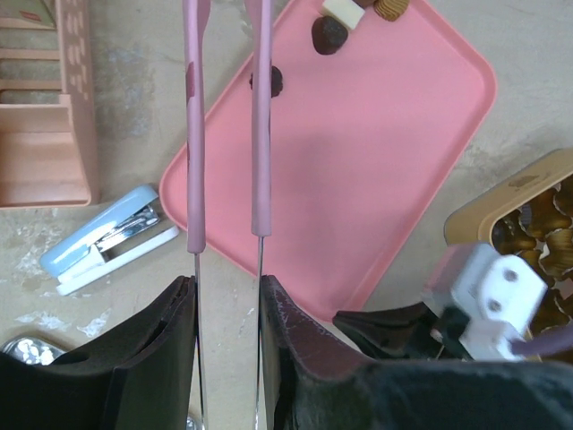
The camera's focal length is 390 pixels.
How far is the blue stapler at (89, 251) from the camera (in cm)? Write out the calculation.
Real size ~ 9.3 cm
Opposite edges: (51, 274), (157, 211)
Apparent size = sqrt((157 - 51)**2 + (274 - 211)**2) = 123 px
Distance from the camera = focal length * real size / apparent size = 390 * 9.3 / 123 = 29.5 cm
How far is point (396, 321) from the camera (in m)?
0.281
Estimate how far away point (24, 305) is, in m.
0.314
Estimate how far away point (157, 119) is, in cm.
32.9
